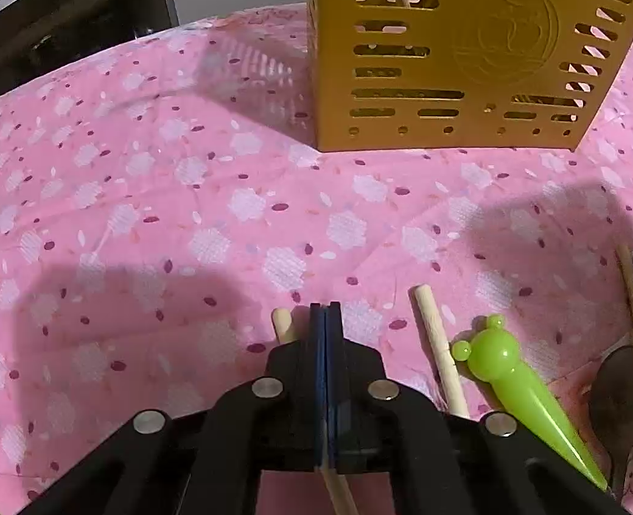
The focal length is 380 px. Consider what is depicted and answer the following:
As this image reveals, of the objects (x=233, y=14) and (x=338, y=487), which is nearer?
(x=338, y=487)

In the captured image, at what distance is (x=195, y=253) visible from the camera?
139mm

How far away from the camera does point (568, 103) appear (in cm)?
14.3

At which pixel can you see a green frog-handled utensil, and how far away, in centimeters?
[518, 383], 10.5 centimeters

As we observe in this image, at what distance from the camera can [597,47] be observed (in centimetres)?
11.2

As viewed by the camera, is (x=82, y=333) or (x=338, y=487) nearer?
(x=338, y=487)

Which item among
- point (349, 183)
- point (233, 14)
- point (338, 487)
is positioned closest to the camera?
point (338, 487)

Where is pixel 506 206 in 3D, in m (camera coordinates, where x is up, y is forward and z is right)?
(0.021, 0.149, 0.084)

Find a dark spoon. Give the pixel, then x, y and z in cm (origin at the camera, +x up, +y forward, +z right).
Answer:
(618,395), at (-5.6, 10.1, 11.3)

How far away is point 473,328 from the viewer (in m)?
0.124

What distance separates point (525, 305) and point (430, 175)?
7.0 centimetres

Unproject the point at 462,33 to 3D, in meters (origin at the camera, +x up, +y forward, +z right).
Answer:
(0.082, 0.114, 0.055)

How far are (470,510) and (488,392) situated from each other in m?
0.074

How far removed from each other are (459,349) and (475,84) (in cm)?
10.6

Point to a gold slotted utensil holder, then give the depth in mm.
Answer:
(470, 18), 108 mm

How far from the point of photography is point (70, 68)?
0.210 m

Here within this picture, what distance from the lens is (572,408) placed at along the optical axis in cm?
10.7

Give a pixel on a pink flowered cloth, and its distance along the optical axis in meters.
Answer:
[111, 213], 0.148 meters

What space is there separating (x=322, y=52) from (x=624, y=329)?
0.168 m

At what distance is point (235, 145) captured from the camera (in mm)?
166

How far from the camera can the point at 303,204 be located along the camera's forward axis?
14.9 cm
